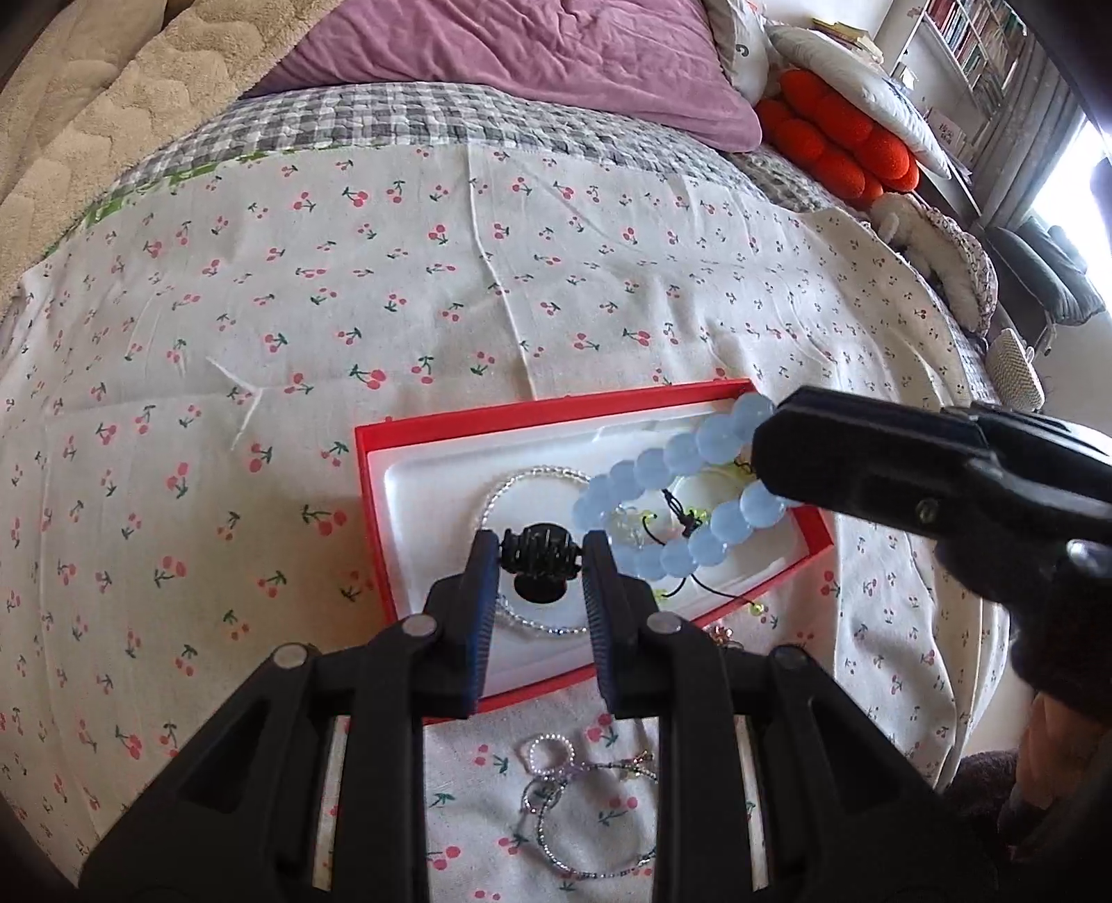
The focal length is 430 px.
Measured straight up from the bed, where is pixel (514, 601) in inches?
1.2
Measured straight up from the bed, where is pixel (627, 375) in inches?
0.0
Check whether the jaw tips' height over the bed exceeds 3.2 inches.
no
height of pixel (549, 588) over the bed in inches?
1.4
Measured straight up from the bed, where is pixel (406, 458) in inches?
1.4
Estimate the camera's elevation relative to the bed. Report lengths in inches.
6.6
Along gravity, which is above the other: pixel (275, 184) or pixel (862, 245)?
pixel (862, 245)
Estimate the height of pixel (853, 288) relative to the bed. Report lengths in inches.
0.8
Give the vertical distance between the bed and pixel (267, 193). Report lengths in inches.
0.9
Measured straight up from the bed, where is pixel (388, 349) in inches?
0.0
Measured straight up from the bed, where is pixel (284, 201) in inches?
0.7
